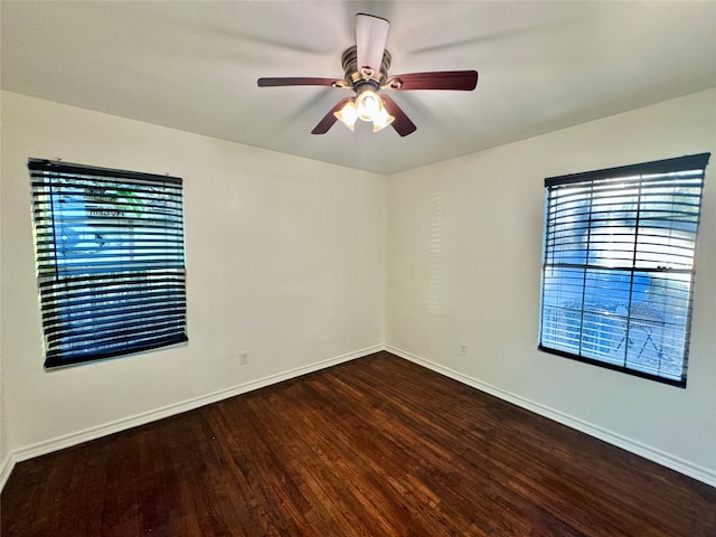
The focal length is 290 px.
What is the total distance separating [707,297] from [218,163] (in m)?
3.78

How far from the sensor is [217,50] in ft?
4.85

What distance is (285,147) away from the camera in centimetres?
285

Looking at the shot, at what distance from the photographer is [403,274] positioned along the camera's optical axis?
3820mm

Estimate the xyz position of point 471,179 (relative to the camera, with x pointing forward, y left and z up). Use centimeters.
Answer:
(301, -119, 93)

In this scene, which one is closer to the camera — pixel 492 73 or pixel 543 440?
pixel 492 73

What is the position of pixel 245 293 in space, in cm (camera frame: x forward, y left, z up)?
(288, 112, -25)

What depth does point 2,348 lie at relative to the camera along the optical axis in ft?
6.19

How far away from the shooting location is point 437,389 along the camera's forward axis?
2.99 meters

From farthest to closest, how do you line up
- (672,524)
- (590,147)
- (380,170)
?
(380,170) → (590,147) → (672,524)

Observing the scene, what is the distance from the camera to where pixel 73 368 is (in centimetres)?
213

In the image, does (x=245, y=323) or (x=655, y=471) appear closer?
(x=655, y=471)

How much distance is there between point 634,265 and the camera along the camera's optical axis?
6.81 feet

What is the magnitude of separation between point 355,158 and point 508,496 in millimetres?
3118

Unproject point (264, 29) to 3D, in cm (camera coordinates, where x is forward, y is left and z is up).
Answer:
(134, 44, 111)

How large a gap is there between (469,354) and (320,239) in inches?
82.1

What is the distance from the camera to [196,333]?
103 inches

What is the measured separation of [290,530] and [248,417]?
1143 mm

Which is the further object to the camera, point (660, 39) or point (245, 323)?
point (245, 323)

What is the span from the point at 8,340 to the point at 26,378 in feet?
0.96

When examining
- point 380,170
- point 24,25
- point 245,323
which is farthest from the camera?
point 380,170

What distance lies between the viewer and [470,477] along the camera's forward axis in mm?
1859

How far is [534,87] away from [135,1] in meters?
2.10
